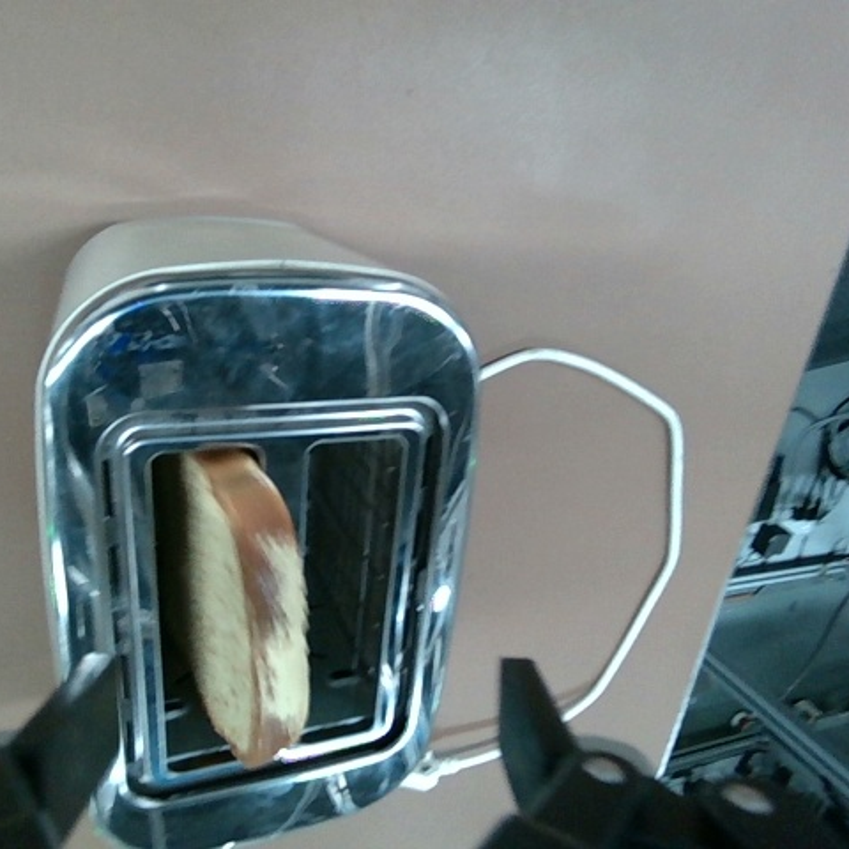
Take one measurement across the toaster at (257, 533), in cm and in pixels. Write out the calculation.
True size ≈ 15.3 cm
Endpoints: (41, 533), (464, 533)
Apparent size = 464 - 41 = 423 px
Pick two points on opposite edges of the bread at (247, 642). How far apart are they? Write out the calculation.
True size ≈ 10.3 cm
Endpoints: (220, 450), (265, 762)
Apparent size = √((265 - 220)² + (762 - 450)²) = 315 px
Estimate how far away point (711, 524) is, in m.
0.597
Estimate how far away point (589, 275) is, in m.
0.458
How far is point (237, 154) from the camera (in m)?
0.357
